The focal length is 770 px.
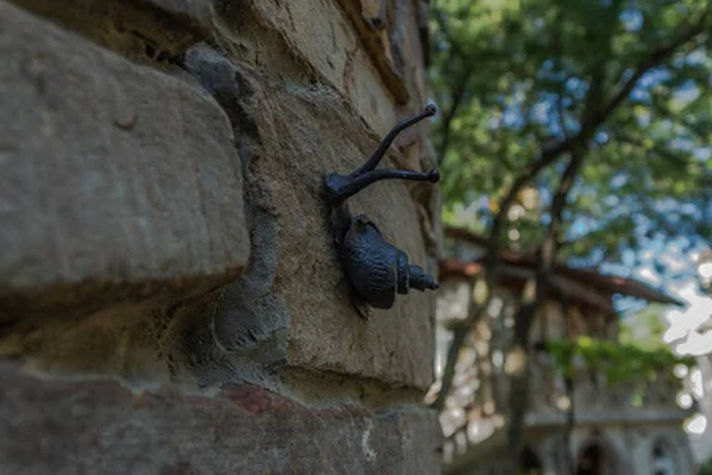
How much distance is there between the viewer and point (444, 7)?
6.97 m

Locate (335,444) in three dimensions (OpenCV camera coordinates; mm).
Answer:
(-27, 277, 1017)

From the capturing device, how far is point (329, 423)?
1.01 m

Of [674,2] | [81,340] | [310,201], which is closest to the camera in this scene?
[81,340]

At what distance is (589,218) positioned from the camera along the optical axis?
10236mm

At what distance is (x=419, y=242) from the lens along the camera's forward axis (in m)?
1.76

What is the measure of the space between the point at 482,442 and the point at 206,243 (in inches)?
444

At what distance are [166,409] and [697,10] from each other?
7042 millimetres

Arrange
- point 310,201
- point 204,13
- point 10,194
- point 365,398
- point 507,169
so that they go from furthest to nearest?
1. point 507,169
2. point 365,398
3. point 310,201
4. point 204,13
5. point 10,194

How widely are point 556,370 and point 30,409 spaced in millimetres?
12085

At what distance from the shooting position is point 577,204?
32.8 ft

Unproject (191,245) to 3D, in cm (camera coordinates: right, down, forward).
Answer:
(-15, 1, 72)

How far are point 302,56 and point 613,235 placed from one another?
897 cm

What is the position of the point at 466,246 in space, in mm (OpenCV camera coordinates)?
(2059, 178, 14196)

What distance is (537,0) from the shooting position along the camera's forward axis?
7160 millimetres

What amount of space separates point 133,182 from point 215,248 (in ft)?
0.40

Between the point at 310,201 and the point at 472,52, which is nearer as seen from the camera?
the point at 310,201

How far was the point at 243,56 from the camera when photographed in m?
0.99

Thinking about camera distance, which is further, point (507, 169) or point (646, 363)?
point (646, 363)

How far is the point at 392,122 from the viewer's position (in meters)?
1.62

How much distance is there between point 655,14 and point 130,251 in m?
6.62

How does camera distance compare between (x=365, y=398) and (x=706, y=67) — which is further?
(x=706, y=67)

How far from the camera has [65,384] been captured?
619 millimetres
